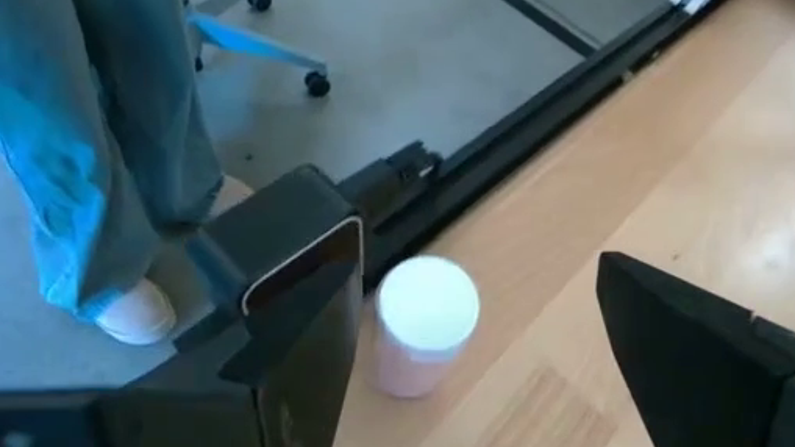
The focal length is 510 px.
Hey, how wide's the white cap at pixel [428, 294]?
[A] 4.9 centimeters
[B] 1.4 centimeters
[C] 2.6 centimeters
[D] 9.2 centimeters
[C] 2.6 centimeters
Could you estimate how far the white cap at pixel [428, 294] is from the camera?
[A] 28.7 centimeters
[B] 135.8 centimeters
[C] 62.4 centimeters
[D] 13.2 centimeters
[D] 13.2 centimeters
